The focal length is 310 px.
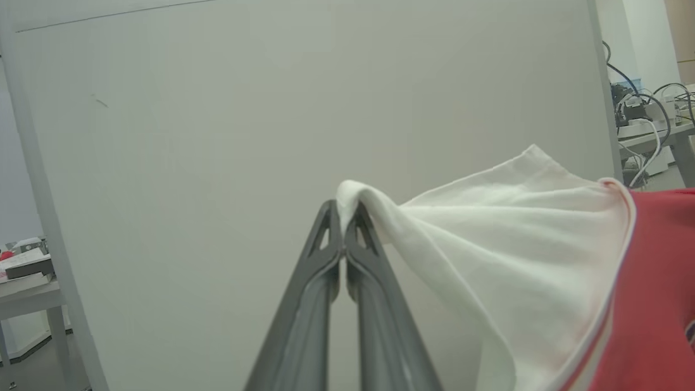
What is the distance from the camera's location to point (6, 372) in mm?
1817

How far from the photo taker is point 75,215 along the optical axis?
46.5 cm

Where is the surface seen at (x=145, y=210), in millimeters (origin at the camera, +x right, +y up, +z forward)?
(-327, -24, 482)

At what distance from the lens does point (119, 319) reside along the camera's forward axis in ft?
1.643

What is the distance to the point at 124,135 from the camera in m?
0.457

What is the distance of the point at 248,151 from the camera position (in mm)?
496

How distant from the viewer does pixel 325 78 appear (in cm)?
49.1

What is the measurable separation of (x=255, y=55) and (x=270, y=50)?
2.5 centimetres

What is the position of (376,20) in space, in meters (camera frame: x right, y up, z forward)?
(0.047, 0.283, 0.492)

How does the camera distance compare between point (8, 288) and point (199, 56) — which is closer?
point (199, 56)

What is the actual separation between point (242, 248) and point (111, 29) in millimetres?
391

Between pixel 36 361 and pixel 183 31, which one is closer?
pixel 183 31

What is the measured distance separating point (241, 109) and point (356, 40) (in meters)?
0.214

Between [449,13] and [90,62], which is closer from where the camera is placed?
[90,62]

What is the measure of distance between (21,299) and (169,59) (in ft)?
1.737

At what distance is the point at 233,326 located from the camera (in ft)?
1.758

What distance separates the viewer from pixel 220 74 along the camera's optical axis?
0.462 meters

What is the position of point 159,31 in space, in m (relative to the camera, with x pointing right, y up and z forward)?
(-0.282, 0.248, 0.438)

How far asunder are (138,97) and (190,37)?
0.402 ft

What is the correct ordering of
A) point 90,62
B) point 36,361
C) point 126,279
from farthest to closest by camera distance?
point 36,361
point 126,279
point 90,62

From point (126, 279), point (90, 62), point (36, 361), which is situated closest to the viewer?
point (90, 62)

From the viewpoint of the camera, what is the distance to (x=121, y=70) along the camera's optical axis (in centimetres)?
43.6

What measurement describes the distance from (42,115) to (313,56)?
0.425 meters
